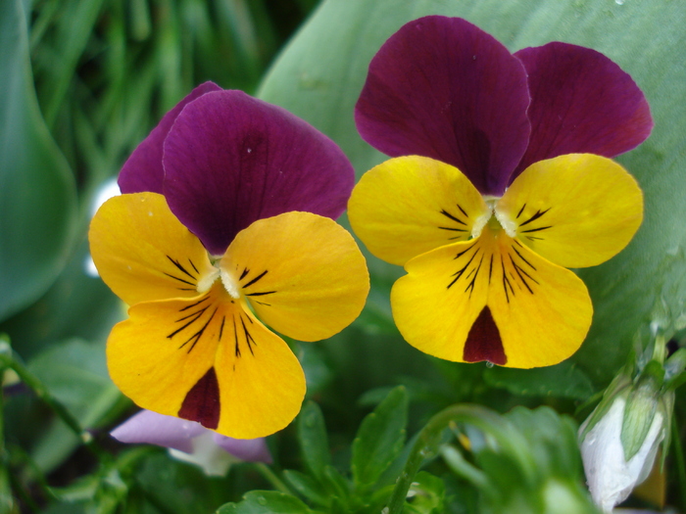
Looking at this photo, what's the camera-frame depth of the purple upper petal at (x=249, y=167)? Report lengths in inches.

4.1 in

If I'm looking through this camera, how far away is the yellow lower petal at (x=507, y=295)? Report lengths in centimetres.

10.5 cm

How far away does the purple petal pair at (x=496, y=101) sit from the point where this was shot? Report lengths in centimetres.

10.2 cm

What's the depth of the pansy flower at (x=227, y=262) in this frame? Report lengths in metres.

0.104 m

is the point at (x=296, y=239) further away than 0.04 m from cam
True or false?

true

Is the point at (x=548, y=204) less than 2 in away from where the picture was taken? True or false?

false

